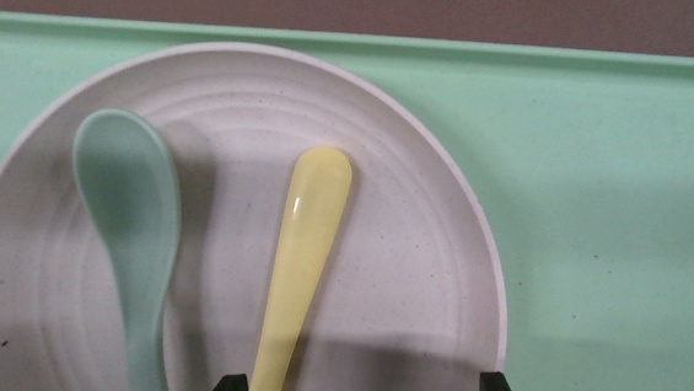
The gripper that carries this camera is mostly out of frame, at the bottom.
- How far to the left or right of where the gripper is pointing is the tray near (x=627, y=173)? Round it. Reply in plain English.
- Compared with the fingertips, the tray near (x=627, y=173) sits off to the side by 10 centimetres right.
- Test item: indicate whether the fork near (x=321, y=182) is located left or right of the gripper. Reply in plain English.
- To line up with the fork near (x=321, y=182), the gripper must shift left.
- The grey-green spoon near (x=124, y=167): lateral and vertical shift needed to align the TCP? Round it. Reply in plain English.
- To point right at the grey-green spoon near (x=124, y=167), I need to shift 9 centimetres left and 8 centimetres up.
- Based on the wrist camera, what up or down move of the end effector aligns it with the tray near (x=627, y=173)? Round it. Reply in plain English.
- In the gripper frame, the vertical correction needed to align with the tray near (x=627, y=173) is 7 centimetres up.
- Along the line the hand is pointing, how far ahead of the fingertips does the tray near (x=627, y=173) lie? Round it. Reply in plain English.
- The forward offset of the tray near (x=627, y=173) from the gripper's fingertips along the approach axis is 3 centimetres.
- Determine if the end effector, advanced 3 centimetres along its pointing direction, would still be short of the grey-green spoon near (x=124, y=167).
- No.
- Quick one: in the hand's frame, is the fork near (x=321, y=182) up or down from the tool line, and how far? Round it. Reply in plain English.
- The up/down offset of the fork near (x=321, y=182) from the tool axis, in the gripper's frame, is 7 centimetres up.
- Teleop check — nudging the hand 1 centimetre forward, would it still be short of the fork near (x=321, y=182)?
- Yes.
